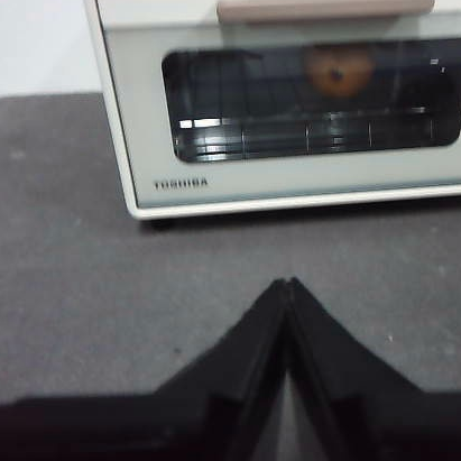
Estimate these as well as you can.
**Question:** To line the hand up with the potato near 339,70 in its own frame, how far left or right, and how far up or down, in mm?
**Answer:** 37mm to the right / 26mm up

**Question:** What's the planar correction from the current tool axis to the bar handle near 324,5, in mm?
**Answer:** 23mm to the right / 69mm up

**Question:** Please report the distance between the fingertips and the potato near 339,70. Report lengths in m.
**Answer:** 0.269m

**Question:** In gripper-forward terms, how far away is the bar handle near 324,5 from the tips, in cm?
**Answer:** 22.8cm

